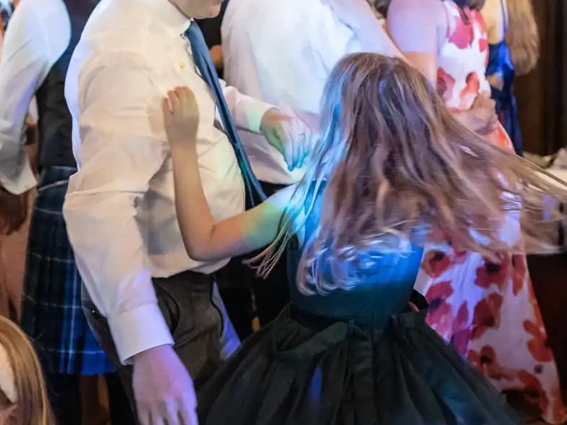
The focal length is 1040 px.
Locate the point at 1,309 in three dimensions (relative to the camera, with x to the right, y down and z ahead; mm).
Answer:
(-1121, 388, 4144)

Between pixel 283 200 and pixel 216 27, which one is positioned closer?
pixel 283 200

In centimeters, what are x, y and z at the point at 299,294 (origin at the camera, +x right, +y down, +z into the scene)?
(3, 15, 186)

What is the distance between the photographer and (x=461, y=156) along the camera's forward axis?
73.1 inches

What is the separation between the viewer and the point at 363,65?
183 centimetres

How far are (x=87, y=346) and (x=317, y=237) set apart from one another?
1.32 metres

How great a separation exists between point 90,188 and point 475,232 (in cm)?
67

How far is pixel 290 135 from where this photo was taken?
7.47 feet

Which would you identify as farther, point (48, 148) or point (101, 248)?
point (48, 148)

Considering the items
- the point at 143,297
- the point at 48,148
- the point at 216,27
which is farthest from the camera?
the point at 216,27

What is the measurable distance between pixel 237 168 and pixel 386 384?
0.50 metres

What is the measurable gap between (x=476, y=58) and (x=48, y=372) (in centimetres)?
162

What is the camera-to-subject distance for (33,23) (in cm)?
297

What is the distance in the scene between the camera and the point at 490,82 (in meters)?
3.79

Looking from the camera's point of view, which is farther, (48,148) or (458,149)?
(48,148)

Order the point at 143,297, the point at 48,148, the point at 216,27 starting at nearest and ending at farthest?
the point at 143,297
the point at 48,148
the point at 216,27

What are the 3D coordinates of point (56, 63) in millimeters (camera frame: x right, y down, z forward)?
(-630, -411, 2941)

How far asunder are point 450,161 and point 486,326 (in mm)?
1945

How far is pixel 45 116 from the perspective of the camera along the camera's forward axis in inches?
116

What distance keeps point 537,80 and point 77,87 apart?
487 cm

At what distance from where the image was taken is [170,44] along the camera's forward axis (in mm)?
1873

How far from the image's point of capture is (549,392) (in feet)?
11.9

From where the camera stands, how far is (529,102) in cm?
639
